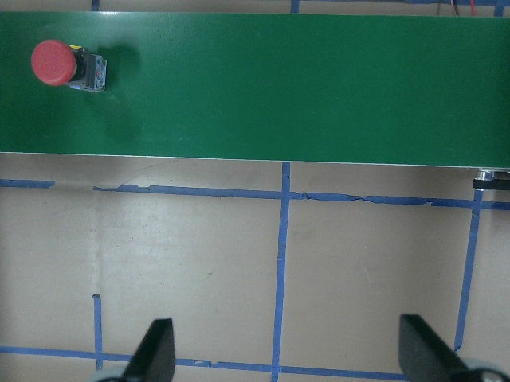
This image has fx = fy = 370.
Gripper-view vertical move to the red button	up
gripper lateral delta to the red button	left 0.195 m
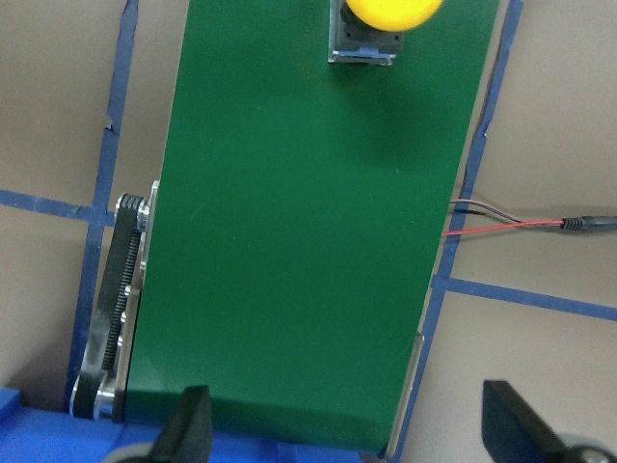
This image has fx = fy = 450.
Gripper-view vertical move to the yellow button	up
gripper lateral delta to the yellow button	right 0.015 m
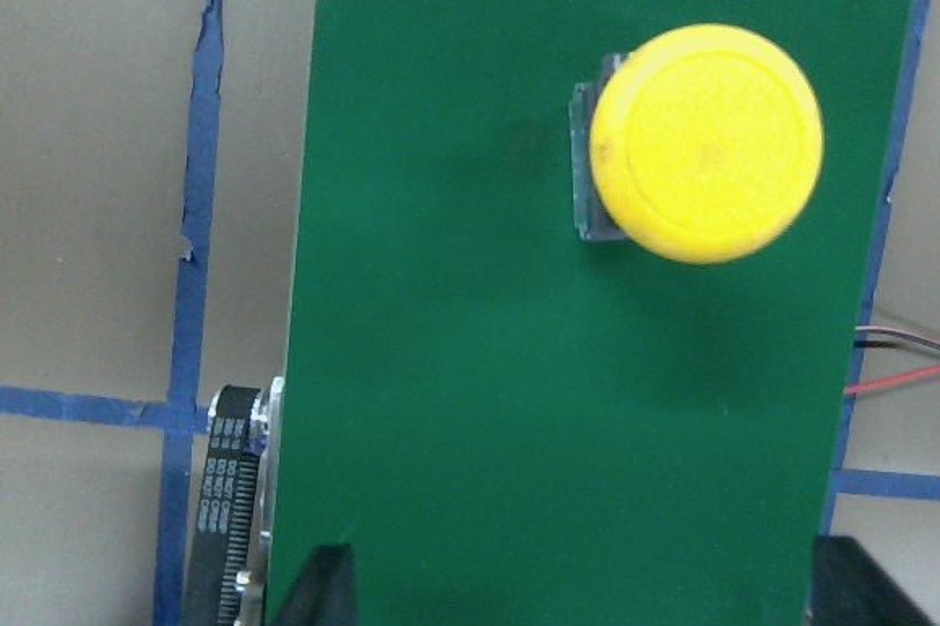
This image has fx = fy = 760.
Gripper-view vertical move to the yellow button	up
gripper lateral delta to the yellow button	right 0.022 m
